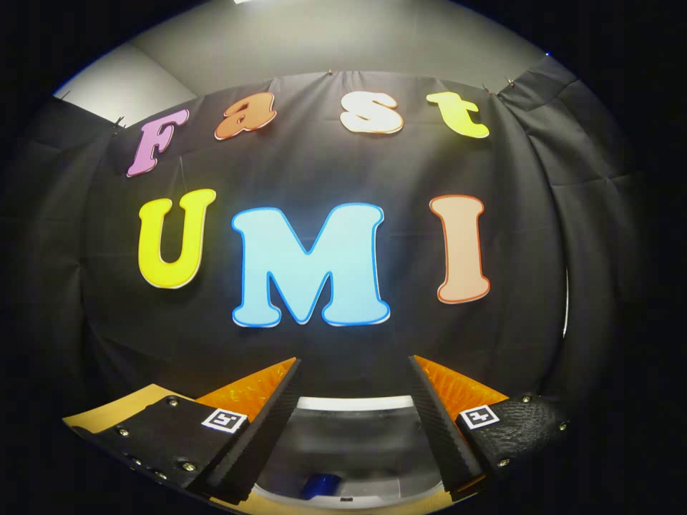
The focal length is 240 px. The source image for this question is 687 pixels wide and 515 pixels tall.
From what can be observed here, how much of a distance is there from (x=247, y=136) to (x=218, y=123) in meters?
0.17

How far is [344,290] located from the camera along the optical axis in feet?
1.55

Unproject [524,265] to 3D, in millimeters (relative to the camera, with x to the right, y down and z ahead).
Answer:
(495, 22, 482)

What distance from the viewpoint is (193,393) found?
45.7 centimetres

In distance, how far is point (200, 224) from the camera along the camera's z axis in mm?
507

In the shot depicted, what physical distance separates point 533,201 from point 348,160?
0.56m

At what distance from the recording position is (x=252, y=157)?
0.53 metres

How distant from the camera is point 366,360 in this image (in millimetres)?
467

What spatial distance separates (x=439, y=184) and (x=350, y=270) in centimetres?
33.0

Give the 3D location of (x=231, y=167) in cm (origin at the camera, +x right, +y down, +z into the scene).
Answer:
(-30.9, -27.8, 52.7)

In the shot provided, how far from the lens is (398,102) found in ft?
1.82

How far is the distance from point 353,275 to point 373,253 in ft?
0.22

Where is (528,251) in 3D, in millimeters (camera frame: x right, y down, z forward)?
(512, -23, 483)

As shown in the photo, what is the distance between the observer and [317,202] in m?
0.51

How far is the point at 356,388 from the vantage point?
459mm

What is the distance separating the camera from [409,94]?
0.56 meters

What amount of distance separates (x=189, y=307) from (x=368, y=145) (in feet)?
2.19

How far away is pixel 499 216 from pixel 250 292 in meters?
0.67
